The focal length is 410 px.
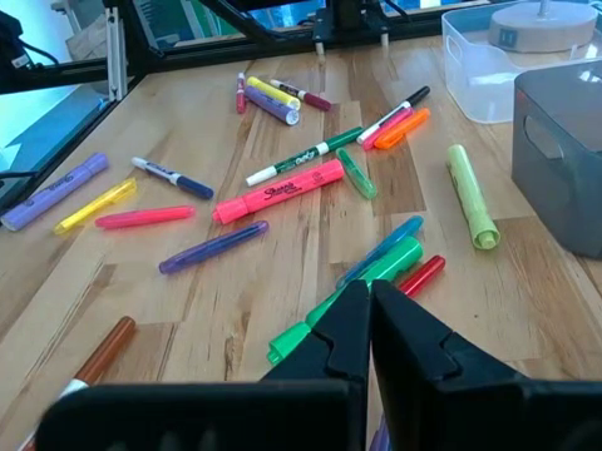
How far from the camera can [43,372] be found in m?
0.27

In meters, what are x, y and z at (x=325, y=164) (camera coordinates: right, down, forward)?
(0.023, -0.056, 0.372)

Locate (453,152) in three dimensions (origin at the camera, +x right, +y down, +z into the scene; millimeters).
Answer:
(136, -65, 352)

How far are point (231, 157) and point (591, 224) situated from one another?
0.34m

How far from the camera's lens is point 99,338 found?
0.28 metres

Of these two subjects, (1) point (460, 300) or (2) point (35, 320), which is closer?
(1) point (460, 300)

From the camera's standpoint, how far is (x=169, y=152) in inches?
18.95

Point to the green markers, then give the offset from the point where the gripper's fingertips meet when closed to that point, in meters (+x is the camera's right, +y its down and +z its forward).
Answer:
(396, 261), offset (0.044, 0.005, 0.157)

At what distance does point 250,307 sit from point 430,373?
22.9 centimetres

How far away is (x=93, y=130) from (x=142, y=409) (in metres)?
0.62

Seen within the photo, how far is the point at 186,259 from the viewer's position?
0.32m

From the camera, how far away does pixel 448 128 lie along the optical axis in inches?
16.28

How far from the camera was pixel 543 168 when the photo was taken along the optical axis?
0.27 meters

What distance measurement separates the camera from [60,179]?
1.434ft

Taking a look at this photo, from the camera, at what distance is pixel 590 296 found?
23.3 centimetres

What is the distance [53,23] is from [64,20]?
0.08 m

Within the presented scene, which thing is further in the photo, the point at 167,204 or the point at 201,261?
the point at 167,204

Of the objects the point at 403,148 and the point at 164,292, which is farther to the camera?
the point at 403,148
